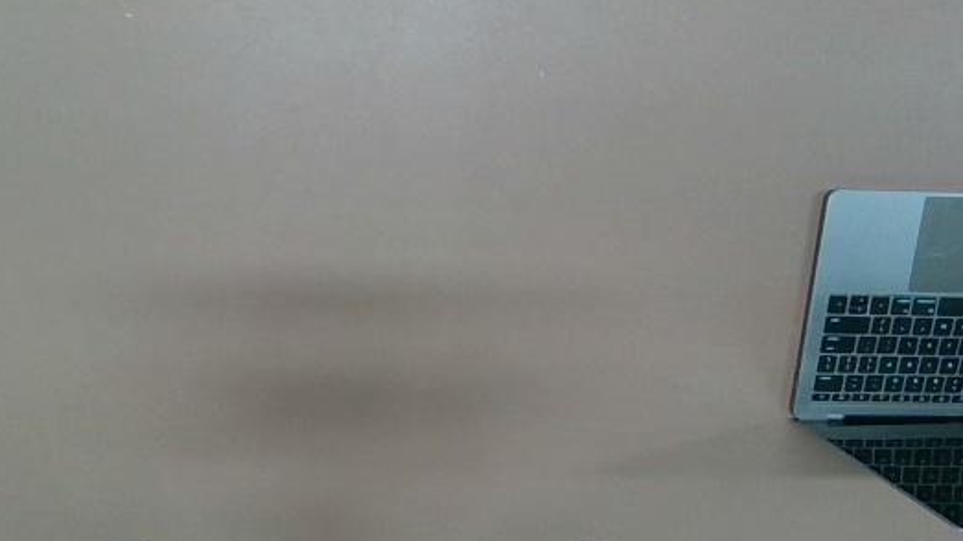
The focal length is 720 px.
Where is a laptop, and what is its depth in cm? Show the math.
Location: (892, 385)
Opposite edges: (892, 192), (892, 483)
Size in the image = 483 - 192 = 291 px
Real size ≈ 24.5 cm
Distance from the camera = focal length × real size / size in the image = 720 × 24.5 / 291 = 60.6 cm
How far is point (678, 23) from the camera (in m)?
0.568
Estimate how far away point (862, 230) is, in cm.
61.0
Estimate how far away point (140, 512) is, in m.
0.659
